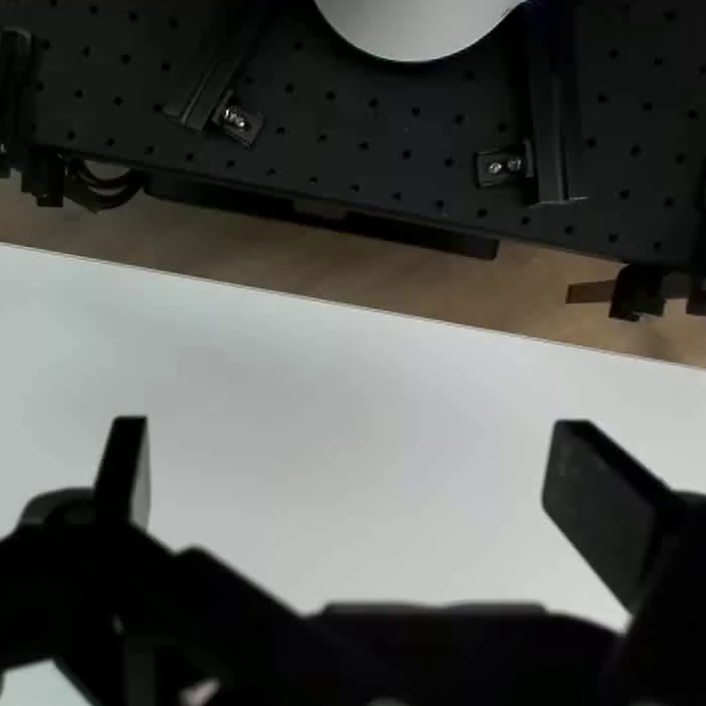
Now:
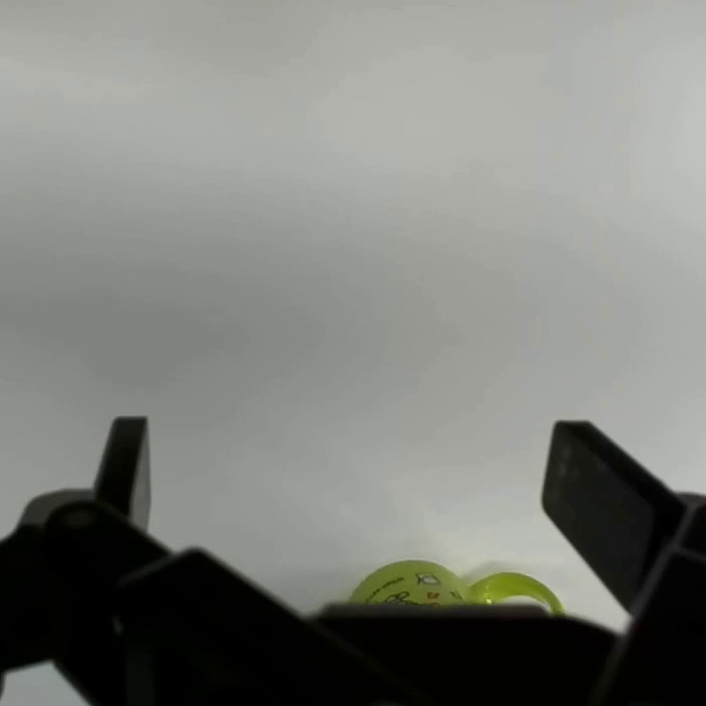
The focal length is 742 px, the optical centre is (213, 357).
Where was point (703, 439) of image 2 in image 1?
hidden
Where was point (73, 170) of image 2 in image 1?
[107, 410]
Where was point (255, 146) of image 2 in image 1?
[229, 412]
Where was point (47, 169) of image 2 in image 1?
[90, 407]
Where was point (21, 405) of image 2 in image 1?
hidden
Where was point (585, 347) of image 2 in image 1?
[457, 589]
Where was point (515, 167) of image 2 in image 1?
[410, 452]
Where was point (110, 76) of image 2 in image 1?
[139, 355]
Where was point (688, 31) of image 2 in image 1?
[541, 377]
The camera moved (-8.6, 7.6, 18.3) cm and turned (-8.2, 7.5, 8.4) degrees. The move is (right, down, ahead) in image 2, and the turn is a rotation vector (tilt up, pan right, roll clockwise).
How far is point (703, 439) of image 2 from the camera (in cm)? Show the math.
In image 1: hidden, so can't triangulate
Depth by eye ≈ 44.5 cm
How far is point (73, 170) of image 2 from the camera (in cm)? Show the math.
In image 1: (107, 410)
Lens distortion: small
With the camera's turn undone = (107, 410) rotated by (8.2, -7.5, -8.4) degrees = (7, 326)
Disparity in y = 326 - 170 = 156 px
Pixels from centre = 326 - 357 = -31 px
Depth = (focal length * move down - pixels from centre * move ahead) / disparity = (742 * 7.6 - (-31) * 18.3) / 156 = (5639.2 - (-567.3)) / 156 = 6206.5 / 156 = 39.8 cm
